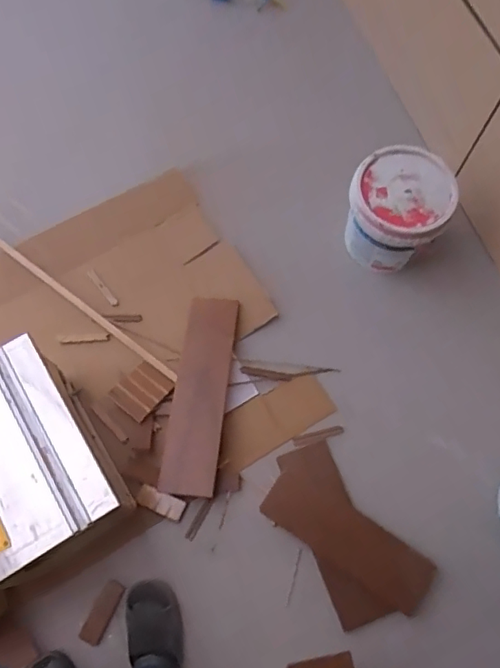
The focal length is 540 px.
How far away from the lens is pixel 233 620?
123.4 centimetres

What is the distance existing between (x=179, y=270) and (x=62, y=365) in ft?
1.331

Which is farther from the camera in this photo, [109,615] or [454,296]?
[454,296]

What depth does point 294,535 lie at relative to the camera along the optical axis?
1276mm

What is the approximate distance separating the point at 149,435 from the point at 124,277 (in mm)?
464

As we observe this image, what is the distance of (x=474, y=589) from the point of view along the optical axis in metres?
1.468

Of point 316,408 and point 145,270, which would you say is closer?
point 316,408

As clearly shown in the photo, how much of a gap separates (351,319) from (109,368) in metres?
0.689

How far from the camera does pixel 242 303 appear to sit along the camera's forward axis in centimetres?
147.4

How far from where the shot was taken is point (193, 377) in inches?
53.75

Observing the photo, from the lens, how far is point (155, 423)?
1329 mm

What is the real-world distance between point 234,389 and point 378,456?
1.764 ft

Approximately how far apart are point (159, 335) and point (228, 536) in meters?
0.533

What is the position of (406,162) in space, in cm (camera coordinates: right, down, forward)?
(38.8, -42.4, 133.1)

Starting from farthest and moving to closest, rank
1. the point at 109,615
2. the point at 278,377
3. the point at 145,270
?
the point at 145,270 > the point at 278,377 > the point at 109,615

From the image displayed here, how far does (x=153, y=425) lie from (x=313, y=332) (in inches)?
20.34

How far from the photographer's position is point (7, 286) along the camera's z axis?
143.5cm

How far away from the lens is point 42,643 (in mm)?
1174

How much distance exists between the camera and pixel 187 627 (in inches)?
48.40

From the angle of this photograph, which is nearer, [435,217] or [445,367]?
[435,217]

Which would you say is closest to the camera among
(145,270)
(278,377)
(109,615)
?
(109,615)

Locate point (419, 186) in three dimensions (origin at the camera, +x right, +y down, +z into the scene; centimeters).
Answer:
(41.9, -36.2, 132.6)

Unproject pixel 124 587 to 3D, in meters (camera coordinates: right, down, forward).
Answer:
(-0.284, 0.571, 1.230)
